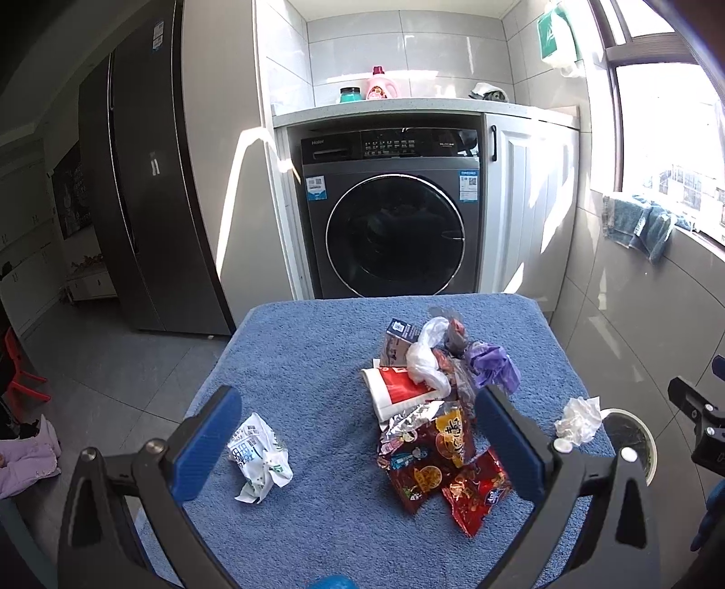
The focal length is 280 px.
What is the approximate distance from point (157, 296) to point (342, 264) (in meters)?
1.048

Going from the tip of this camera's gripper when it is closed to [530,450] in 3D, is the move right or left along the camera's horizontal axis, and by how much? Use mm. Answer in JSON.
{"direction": "right", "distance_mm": 51}

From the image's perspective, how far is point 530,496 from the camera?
5.4 centimetres

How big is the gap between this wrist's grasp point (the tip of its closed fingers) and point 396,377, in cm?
18.0

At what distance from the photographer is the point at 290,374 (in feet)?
1.321

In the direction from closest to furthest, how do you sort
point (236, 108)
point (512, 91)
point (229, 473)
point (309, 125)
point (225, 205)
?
1. point (229, 473)
2. point (236, 108)
3. point (309, 125)
4. point (225, 205)
5. point (512, 91)

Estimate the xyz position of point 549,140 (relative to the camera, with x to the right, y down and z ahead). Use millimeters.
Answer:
(673, -583, 678)

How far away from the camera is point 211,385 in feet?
1.259

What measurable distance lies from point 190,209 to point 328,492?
43.58 inches

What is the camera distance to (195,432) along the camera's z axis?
0.234 ft

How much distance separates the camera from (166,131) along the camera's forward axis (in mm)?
747

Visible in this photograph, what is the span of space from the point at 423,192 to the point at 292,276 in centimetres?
55.4

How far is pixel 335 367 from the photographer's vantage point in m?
0.409

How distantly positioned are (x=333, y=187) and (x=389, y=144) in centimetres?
23.3

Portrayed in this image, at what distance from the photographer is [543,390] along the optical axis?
31.2cm

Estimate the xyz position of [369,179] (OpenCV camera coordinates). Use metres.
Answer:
(0.035, -0.401, 0.821)

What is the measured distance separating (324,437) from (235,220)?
845 millimetres

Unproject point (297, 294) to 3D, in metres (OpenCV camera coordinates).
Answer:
(-0.237, -0.041, 1.059)

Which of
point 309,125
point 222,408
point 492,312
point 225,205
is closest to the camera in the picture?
point 222,408

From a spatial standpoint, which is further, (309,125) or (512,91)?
(512,91)

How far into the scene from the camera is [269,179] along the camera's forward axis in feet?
2.637

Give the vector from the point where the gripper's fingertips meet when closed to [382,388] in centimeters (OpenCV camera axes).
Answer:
(2.5, 5.3, 15.5)

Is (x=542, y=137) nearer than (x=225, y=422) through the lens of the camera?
No

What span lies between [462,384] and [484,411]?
19.4 cm

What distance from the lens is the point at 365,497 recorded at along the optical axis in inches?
9.22

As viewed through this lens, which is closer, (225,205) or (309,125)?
(309,125)

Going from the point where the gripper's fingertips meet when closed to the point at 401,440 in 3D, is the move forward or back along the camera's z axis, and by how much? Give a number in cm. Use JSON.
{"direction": "forward", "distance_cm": 10.4}
